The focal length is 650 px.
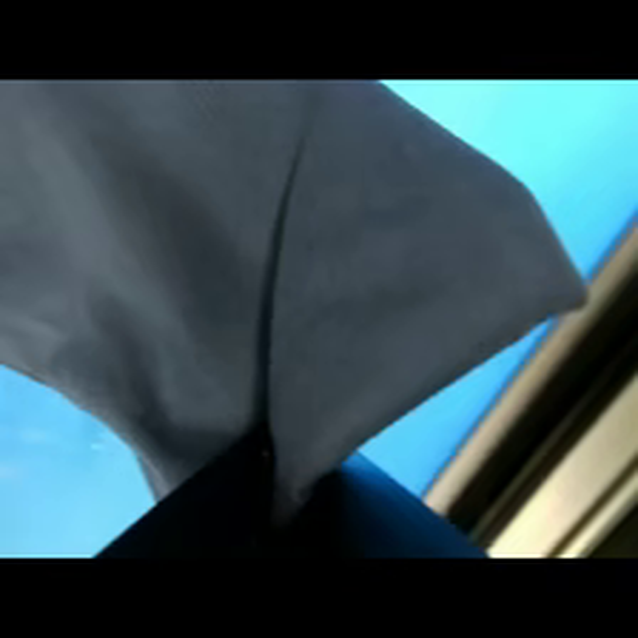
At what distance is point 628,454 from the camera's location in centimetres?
33.8

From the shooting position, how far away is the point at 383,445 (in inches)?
13.85

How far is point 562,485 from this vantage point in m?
0.350

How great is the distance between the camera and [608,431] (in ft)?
1.103

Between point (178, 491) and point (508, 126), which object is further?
point (508, 126)

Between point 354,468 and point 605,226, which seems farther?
point 605,226

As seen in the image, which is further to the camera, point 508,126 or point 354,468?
point 508,126

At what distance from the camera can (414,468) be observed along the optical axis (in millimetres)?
355

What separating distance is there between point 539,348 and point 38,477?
28.2cm

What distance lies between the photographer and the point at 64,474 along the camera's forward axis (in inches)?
14.70

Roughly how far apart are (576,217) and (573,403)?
95 millimetres

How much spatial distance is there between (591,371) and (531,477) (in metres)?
0.065

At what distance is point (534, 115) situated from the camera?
11.40 inches

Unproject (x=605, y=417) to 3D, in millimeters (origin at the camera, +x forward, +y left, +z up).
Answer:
(334, -167, -32)

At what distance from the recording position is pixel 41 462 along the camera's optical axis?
36.9 cm

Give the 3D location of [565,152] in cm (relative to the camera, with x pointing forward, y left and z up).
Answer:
(29.3, -12.9, 9.0)

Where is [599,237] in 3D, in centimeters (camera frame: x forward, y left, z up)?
(30.3, -14.9, 5.4)

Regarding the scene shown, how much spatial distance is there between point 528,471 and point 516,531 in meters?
0.037

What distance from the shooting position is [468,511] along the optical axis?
0.362 metres

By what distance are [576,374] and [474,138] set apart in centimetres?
12.9
